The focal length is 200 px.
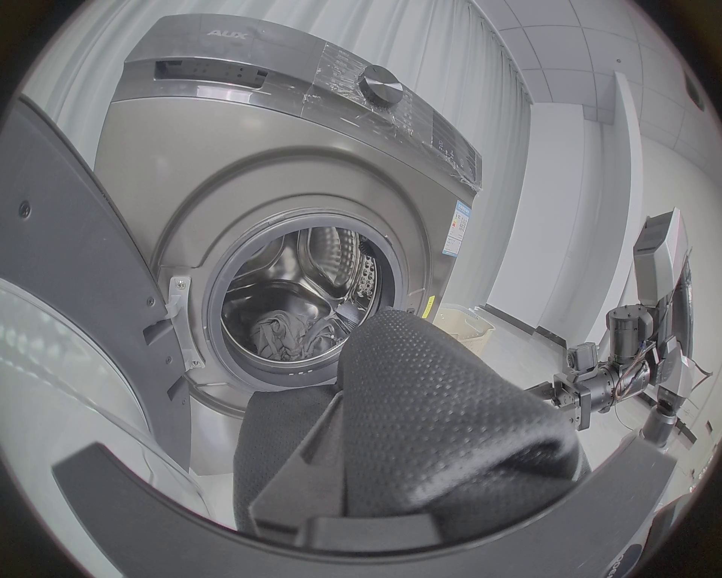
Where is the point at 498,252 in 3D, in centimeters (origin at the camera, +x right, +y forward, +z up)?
(151.7, 184.2, 39.7)

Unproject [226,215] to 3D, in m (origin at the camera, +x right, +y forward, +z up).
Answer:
(-0.137, 0.170, 0.075)

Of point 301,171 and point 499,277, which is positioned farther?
point 499,277

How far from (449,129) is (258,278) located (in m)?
0.526

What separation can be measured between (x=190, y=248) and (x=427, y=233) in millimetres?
342

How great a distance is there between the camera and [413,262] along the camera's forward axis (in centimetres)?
34.2

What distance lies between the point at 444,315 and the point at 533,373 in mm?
970

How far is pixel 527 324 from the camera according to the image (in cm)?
181.5

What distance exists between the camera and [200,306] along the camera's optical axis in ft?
0.607

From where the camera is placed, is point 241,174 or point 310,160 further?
point 310,160

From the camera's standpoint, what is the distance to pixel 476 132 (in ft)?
3.232

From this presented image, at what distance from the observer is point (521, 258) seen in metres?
1.821

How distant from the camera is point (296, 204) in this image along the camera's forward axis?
0.670ft

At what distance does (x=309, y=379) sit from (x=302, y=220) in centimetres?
29.4

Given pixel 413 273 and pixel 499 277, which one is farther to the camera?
pixel 499 277

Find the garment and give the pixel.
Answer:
[452, 420]

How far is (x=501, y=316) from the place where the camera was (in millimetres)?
2086

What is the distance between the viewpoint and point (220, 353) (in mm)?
218
